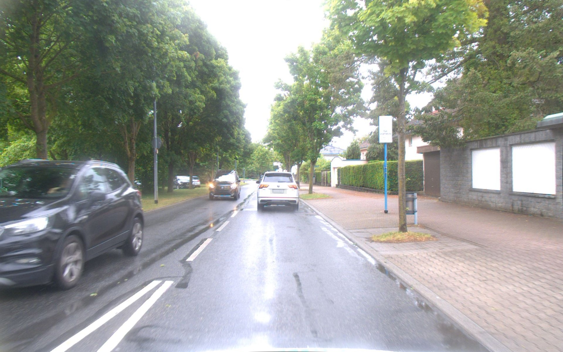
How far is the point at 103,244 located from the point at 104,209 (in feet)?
1.63

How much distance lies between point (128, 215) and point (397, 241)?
5.76 metres

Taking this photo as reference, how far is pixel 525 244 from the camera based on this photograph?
29.6 feet

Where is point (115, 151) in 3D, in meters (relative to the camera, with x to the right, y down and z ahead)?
(-12.53, -1.51, 34.78)

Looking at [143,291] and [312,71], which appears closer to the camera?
[143,291]

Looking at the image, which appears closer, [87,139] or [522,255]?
[522,255]

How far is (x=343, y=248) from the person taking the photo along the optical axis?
9696 millimetres

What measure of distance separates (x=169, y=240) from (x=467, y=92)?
36.5 ft

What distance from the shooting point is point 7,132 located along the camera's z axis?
17.8 metres

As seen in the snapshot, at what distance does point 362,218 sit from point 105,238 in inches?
388

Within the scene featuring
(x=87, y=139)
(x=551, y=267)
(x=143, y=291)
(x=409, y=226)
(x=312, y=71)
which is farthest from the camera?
(x=312, y=71)

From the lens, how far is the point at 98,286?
6.40 m

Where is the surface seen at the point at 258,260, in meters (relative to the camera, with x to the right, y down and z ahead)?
(-0.47, 1.45, 8.23)

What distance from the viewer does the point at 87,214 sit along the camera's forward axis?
6.67 m

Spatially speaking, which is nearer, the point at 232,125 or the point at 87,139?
the point at 87,139

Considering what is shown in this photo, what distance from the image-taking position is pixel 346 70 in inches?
815

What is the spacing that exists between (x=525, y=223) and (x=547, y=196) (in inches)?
68.9

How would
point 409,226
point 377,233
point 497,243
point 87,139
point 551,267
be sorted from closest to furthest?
point 551,267 → point 497,243 → point 377,233 → point 409,226 → point 87,139

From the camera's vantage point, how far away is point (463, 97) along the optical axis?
1730 centimetres

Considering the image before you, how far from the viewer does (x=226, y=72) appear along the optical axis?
34321mm

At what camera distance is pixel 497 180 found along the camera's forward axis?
16.1 m

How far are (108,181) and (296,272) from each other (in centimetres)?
364

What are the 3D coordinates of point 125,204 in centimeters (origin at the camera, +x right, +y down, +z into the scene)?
(-264, 48, 778)
